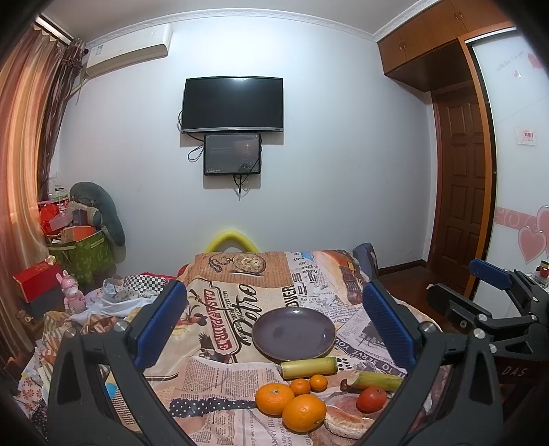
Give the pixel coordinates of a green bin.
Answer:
(82,257)

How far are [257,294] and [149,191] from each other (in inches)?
47.75

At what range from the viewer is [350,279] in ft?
2.287

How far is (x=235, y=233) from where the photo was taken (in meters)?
1.509

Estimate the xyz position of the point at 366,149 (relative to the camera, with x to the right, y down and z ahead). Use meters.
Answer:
(0.786, -0.616, 1.616)

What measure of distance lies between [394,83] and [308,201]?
156.2 cm

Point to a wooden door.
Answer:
(460, 192)

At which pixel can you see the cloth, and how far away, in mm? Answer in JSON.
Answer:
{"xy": [220, 374], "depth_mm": 315}

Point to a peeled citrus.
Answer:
(347, 421)

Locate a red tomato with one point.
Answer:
(371, 399)

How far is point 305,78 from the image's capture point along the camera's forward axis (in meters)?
1.403

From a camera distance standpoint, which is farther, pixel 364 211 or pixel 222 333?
pixel 364 211

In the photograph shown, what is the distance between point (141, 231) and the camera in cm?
138.8

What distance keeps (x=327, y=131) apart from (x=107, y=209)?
1.787 metres

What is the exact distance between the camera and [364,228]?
1.754 metres

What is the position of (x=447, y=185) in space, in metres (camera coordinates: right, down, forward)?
(1.774, -0.369, 1.618)

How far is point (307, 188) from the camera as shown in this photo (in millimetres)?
1582

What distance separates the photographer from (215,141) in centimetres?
131.8

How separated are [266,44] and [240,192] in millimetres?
1274

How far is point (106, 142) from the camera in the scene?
1191 millimetres

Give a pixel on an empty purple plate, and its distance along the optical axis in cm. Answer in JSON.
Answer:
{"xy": [294, 333], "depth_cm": 44.7}

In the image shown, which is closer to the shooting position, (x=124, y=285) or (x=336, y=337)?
(x=336, y=337)
